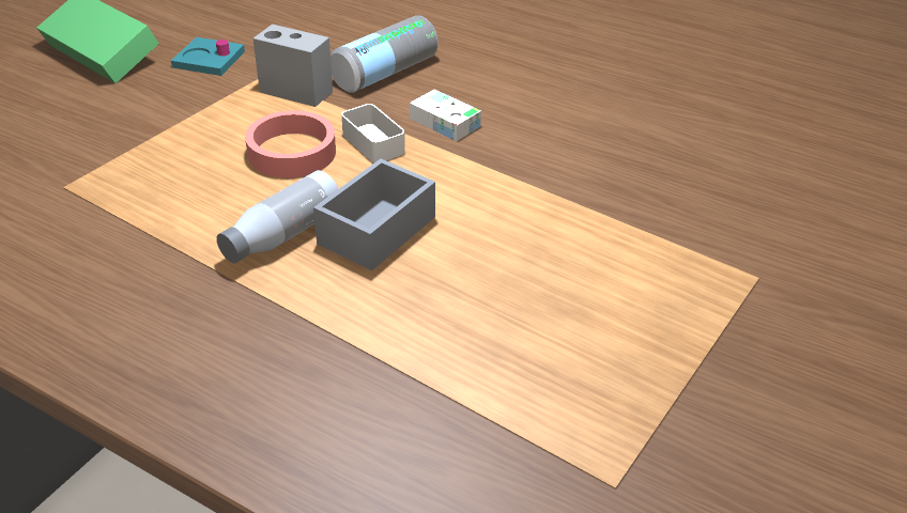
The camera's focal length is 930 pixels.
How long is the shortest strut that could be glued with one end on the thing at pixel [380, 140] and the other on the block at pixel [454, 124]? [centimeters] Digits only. 4.1
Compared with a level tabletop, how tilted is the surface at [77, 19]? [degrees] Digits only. 22
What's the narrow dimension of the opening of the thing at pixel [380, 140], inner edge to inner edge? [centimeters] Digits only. 3.7
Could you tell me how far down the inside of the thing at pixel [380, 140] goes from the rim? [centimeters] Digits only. 2.4
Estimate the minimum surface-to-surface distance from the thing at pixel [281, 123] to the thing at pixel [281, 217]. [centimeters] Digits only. 4.2
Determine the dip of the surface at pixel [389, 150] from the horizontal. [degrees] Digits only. 90
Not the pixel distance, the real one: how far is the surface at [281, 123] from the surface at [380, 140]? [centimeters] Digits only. 10.7
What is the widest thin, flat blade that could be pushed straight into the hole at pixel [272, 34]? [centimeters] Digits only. 2.0
